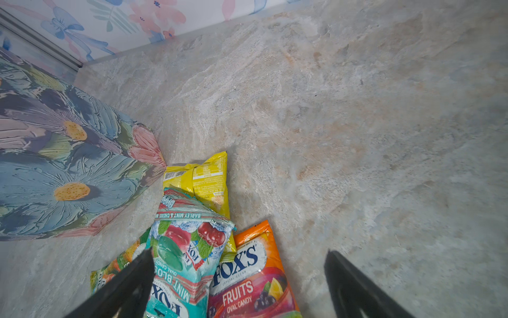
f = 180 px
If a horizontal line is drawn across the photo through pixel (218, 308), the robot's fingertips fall above it.
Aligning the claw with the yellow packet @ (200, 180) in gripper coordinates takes 6 cm left and 6 cm down.
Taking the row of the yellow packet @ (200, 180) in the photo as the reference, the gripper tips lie below it.
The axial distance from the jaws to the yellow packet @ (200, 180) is 16 cm.
